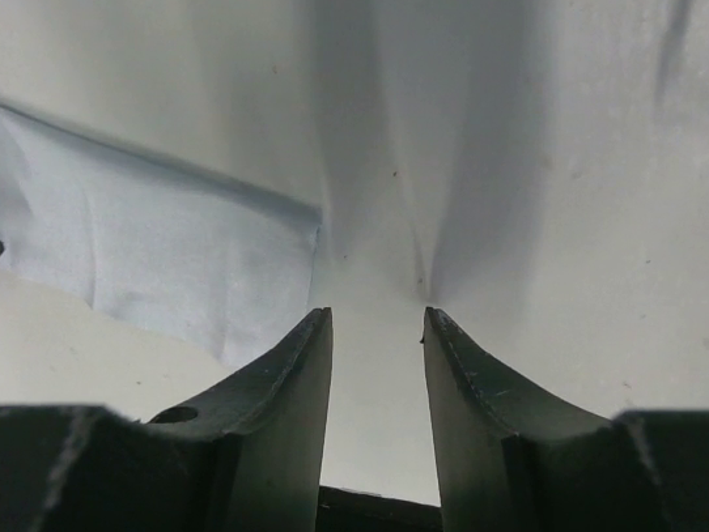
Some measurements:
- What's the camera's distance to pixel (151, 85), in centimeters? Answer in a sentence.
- The camera sees pixel (151, 85) at a depth of 15.5 cm.
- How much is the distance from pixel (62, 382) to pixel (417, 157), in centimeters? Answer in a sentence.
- Measured in 3D, the distance from pixel (62, 382) to pixel (417, 157) is 20.9 cm.
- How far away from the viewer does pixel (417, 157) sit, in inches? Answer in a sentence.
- In this image, the depth of pixel (417, 157) is roughly 5.3 in.
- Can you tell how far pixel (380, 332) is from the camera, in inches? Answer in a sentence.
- The camera is separated from pixel (380, 332) by 6.6 in.
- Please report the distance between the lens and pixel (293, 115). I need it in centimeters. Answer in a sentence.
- In camera coordinates, pixel (293, 115) has a depth of 14.3 cm.
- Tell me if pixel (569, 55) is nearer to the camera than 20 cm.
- Yep
